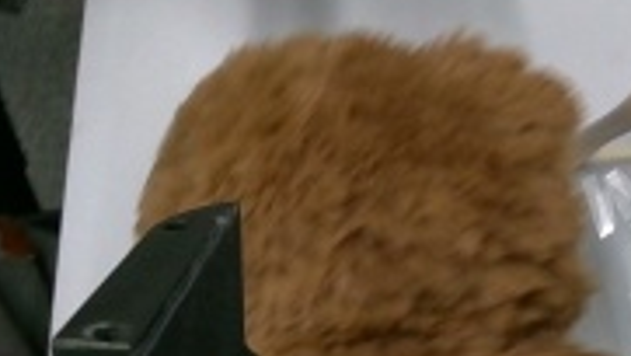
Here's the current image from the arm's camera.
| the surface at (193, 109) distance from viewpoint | 21.0 cm |
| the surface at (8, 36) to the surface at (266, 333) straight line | 132.6 cm |
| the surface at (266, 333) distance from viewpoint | 18.3 cm |
